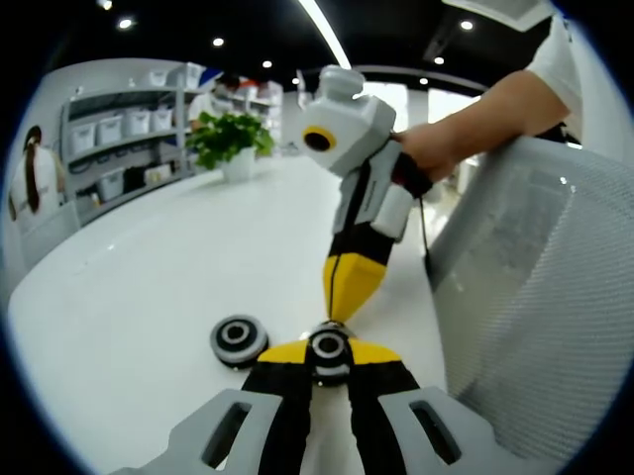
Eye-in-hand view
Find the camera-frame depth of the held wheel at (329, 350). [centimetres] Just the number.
11.9

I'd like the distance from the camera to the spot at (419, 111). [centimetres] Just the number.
394.4

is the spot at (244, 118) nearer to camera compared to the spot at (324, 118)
no

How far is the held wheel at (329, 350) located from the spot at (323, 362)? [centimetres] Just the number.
1.0

